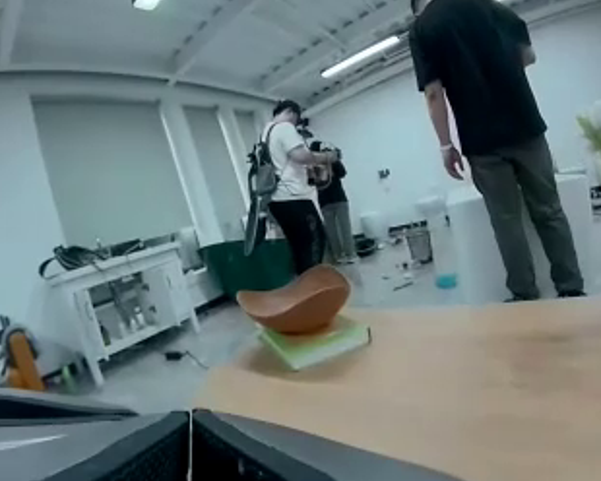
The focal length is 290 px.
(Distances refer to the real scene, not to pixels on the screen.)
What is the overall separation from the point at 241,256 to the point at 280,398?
8.032 feet

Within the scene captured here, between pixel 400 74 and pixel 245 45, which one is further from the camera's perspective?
pixel 400 74

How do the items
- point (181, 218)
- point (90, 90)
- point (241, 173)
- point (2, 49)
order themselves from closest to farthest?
point (2, 49), point (90, 90), point (181, 218), point (241, 173)

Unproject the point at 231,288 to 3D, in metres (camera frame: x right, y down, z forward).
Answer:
(-0.694, 0.492, 2.965)

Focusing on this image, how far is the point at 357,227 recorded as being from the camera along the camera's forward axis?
5564 millimetres

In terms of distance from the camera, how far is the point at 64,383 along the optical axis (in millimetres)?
1486

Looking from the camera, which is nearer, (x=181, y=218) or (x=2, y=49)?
(x=2, y=49)

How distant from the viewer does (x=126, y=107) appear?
2.789m

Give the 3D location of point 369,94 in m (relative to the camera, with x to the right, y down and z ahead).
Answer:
(1.295, -2.515, 5.150)

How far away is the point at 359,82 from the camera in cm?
501.3

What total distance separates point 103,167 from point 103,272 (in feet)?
4.505

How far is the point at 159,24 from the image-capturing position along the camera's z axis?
2.384 meters

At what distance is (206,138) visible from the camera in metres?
3.783

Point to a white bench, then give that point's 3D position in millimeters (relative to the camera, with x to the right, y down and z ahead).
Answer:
[117,303], at (-1399, 488, 1929)

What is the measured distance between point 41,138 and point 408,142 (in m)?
5.204

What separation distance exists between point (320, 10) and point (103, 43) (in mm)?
2514

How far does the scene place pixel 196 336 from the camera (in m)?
2.192

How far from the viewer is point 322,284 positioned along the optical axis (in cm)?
67.9
